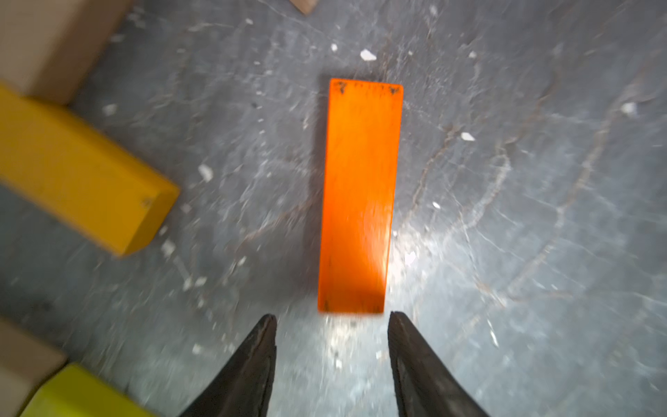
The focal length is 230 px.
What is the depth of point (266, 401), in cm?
8.3
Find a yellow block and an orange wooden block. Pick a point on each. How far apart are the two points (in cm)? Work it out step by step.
Yellow block: pixel (63, 165), depth: about 8.3 cm
Orange wooden block: pixel (364, 105), depth: about 8.3 cm
Gap across the image: about 10.9 cm
Depth gap = 8.3 - 8.3 = 0.0 cm
Total distance = sqrt(gap across the image^2 + depth gap^2) = sqrt(10.9^2 + 0.0^2) = 10.9 cm
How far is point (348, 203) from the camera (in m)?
0.087
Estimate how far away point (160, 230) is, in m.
0.101
